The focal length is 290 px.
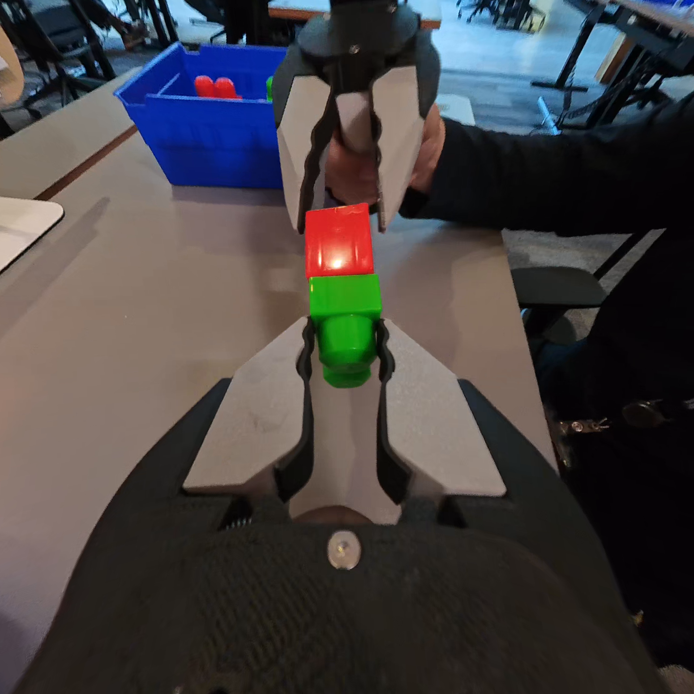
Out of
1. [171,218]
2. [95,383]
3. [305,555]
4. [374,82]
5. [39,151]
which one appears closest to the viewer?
[305,555]

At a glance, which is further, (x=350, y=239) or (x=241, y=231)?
(x=241, y=231)

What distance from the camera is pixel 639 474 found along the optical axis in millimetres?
280

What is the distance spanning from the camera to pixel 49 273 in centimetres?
30.4

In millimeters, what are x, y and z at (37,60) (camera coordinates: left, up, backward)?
(2097, 1945, -1974)

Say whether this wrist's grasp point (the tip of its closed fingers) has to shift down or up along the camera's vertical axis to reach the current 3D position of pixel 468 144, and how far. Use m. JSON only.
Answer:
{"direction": "up", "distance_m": 0.196}

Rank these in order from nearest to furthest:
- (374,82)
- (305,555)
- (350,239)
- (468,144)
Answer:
(305,555), (350,239), (374,82), (468,144)

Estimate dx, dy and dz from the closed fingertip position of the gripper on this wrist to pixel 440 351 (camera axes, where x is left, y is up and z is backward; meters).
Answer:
(-0.087, -0.019, -0.116)

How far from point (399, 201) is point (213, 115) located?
30.9cm

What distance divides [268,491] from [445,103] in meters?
0.80

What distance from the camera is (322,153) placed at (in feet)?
0.60

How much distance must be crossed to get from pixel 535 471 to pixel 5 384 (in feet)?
1.18

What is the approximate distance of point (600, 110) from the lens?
88.98 inches

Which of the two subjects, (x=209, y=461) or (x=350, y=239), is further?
(x=350, y=239)

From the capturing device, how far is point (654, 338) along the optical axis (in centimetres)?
28.9

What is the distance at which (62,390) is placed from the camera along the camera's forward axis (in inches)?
9.20

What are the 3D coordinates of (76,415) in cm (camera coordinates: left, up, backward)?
(20.8, -5.2, -22.4)

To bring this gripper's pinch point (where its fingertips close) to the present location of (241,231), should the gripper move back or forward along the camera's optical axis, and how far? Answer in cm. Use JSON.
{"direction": "forward", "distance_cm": 20.2}

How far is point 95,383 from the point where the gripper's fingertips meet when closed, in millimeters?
227

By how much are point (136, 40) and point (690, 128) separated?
472.7cm

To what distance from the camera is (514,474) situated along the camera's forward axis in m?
0.07

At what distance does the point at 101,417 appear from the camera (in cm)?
22.3

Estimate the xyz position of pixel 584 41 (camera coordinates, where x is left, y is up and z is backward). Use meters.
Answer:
(-2.099, 2.703, -2.575)

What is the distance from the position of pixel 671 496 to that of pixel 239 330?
0.42m

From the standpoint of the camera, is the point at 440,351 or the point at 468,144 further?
the point at 468,144

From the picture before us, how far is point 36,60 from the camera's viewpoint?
1971 mm

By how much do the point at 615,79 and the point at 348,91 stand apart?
3.36m
